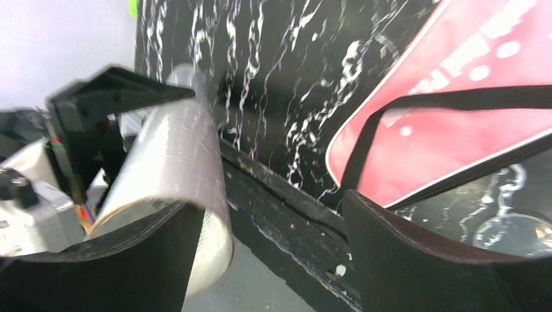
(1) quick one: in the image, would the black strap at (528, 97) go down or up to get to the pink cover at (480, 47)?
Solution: up
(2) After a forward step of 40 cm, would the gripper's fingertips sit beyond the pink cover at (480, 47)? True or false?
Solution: True.
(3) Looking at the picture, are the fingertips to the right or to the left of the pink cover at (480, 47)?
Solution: left
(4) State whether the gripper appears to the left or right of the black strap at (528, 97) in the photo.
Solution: left
